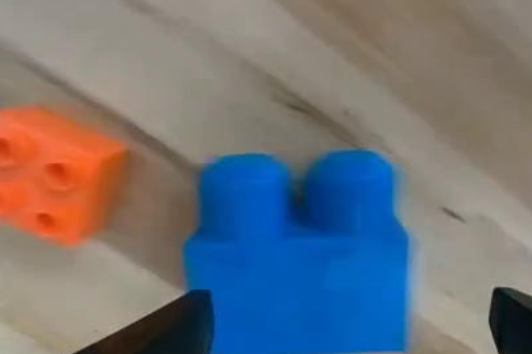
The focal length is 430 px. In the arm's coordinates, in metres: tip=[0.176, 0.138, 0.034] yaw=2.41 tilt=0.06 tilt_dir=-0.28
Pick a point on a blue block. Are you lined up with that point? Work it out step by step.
Blue block: pixel (298, 273)
Where the gripper would land: (354, 272)
Gap right in the image ≈ -0.016 m
Gap up in the image ≈ 0.000 m
Image right, in the arm's axes = (cos(yaw), sin(yaw)) = (cos(2.41), sin(2.41)) = (-0.744, 0.668)
Image up, in the arm's axes = (-sin(yaw), cos(yaw)) = (-0.668, -0.744)
Move = gap right × image right + gap up × image up = -0.016 × (-0.744, 0.668) + 0.000 × (-0.668, -0.744) = (0.012, -0.011) m
Goal = tip + move = (0.176, 0.138) + (0.012, -0.011) = (0.188, 0.127) m
Length of the move = √(0.012² + (-0.011)²) = 0.016 m
Lined up (within 0.02 m)? 0.016 < 0.02, so yes
